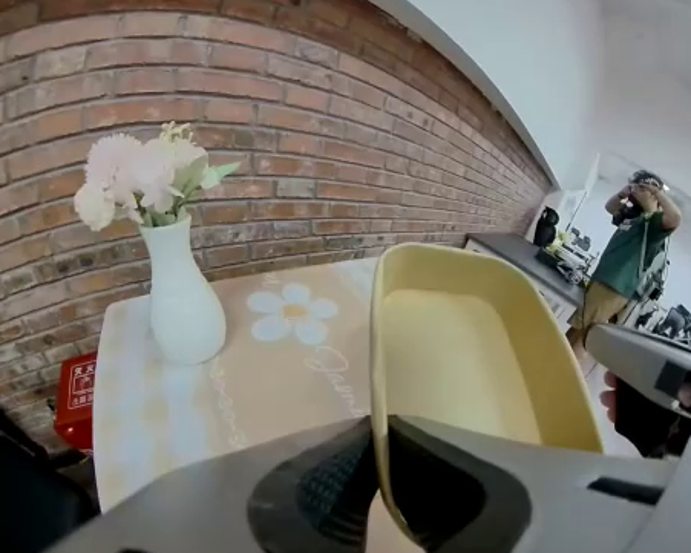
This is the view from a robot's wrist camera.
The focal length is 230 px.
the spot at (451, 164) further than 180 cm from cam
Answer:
No.
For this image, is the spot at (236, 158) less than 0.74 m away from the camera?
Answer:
Yes.
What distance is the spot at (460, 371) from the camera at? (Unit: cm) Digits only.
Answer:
14.1
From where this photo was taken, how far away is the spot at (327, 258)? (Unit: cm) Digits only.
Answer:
83.2
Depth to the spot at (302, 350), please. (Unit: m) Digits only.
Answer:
0.368
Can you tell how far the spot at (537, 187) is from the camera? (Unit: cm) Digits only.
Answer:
174.7
